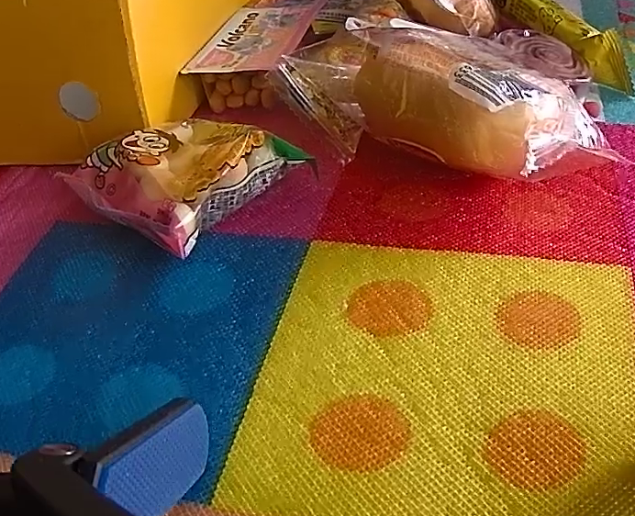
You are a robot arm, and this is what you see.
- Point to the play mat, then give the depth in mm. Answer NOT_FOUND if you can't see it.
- column 468, row 343, 175 mm
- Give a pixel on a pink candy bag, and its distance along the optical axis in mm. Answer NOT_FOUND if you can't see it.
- column 183, row 173, 220 mm
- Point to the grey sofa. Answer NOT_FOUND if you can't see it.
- NOT_FOUND
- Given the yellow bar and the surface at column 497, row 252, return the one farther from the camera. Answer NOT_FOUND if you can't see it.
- The yellow bar.
